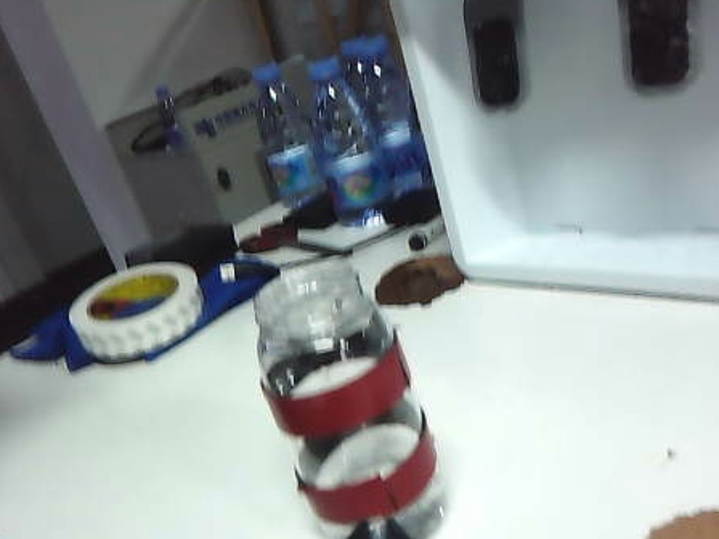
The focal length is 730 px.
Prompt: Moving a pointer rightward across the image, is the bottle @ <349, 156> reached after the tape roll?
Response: yes

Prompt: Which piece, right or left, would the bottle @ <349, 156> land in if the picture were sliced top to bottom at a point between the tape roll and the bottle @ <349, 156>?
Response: right

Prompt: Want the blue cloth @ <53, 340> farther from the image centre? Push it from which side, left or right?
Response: right

